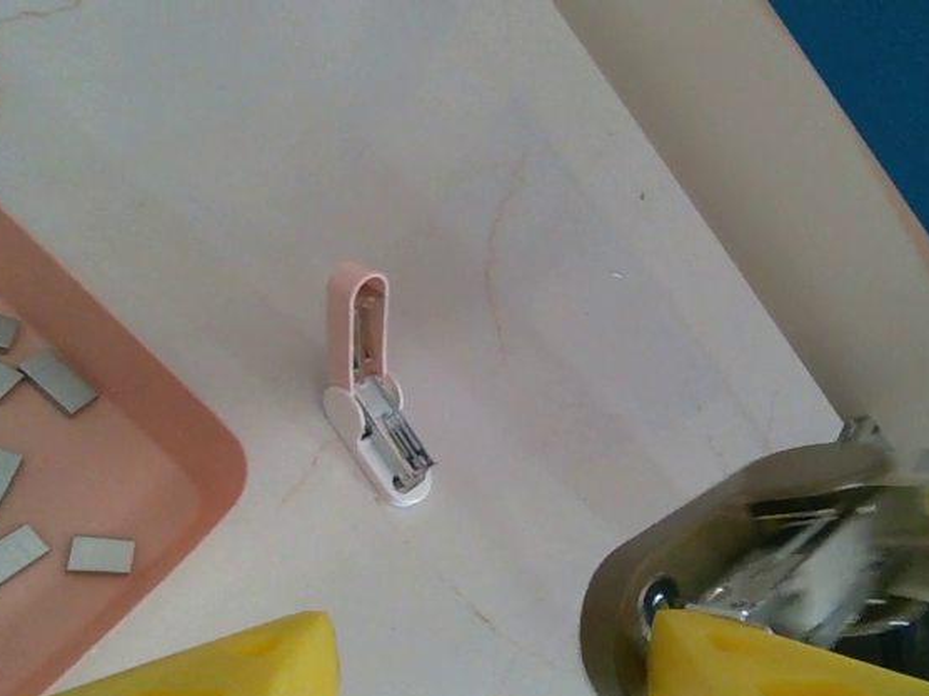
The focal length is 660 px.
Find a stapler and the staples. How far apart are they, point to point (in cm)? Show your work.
Stapler: pixel (379, 393), depth ≈ 30.3 cm
Staples: pixel (59, 381), depth ≈ 24.4 cm
Offset in the image plane ≈ 11.1 cm
Depth offset = 30.3 - 24.4 = 5.9 cm
Distance = √(offset in the image plane² + depth offset²) = √(11.1² + 5.9²) = 12.6 cm
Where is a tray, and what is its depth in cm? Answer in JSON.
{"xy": [215, 443], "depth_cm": 24.3}
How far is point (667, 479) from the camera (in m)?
0.429
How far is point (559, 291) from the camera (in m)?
0.442
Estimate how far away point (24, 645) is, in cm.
21.2
